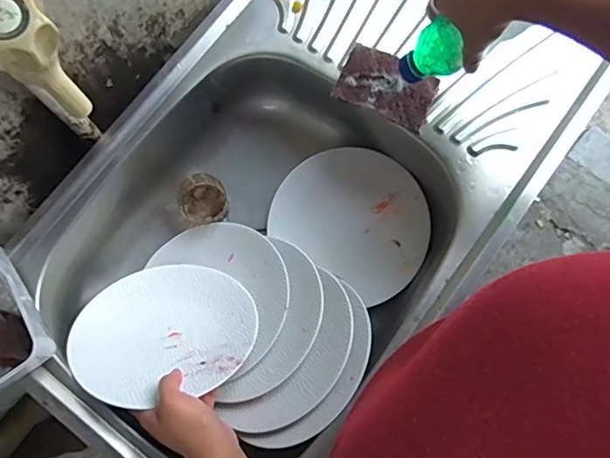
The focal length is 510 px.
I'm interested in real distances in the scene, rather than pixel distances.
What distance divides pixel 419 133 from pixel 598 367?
1.296 feet

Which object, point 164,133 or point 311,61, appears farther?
point 164,133

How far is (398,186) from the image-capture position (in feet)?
2.11

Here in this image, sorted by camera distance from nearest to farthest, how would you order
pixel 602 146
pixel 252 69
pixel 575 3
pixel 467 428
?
pixel 467 428
pixel 575 3
pixel 252 69
pixel 602 146

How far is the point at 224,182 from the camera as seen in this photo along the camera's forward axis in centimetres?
72.2

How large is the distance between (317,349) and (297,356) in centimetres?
2.5

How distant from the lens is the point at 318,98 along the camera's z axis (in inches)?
25.18

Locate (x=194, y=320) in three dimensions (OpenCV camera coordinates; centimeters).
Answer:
(-12.9, 10.8, 59.8)

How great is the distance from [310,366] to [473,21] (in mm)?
371

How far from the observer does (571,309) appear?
0.784ft

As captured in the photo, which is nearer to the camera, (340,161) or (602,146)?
(340,161)

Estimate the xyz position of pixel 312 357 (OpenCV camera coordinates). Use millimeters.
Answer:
(8, 142, 554)

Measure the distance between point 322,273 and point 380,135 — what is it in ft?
0.62

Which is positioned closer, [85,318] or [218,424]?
[218,424]

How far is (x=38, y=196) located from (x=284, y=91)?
322mm

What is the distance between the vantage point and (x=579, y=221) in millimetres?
1418

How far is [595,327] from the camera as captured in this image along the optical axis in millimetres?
224

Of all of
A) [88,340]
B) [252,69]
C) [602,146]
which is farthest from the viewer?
[602,146]

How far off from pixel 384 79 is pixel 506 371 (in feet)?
1.35

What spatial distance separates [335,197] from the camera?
672 mm

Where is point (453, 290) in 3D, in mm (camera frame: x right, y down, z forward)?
(152, 64, 518)

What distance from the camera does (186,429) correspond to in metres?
0.47

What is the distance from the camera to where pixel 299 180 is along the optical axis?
0.68 meters
